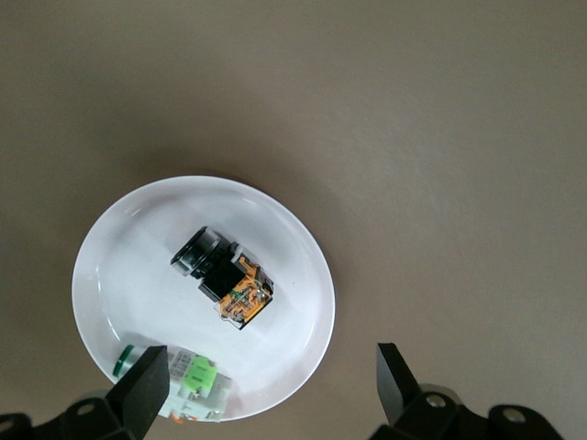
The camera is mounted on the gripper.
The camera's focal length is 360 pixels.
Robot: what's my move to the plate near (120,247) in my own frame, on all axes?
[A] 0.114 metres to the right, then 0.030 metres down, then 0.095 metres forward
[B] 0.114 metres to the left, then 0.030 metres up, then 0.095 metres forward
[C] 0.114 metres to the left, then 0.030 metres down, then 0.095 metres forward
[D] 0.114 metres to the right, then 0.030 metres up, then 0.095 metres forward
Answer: B
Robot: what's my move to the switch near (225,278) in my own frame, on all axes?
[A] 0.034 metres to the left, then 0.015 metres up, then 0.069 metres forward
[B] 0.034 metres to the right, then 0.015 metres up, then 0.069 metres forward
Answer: A
